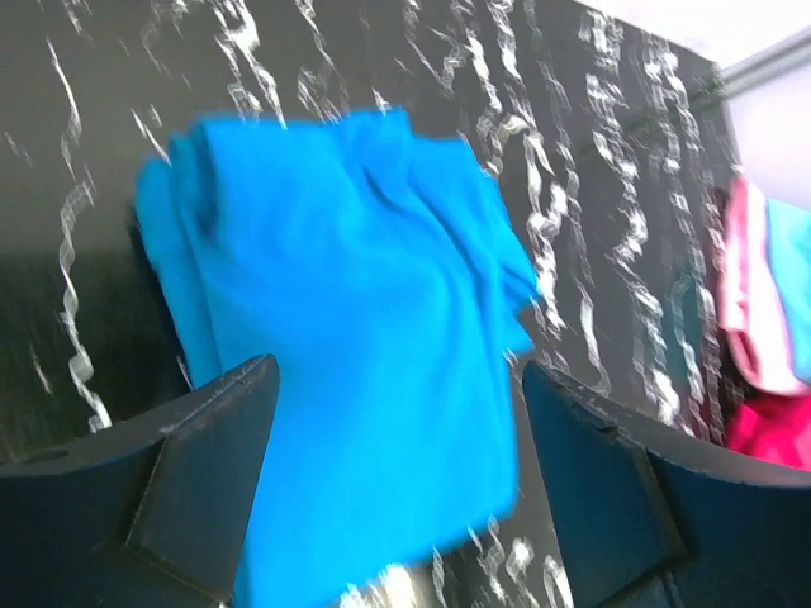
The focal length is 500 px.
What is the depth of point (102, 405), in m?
0.193
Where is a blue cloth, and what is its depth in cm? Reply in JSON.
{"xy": [350, 250], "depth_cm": 20.8}
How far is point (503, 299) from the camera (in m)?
0.267
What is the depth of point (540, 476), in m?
0.320
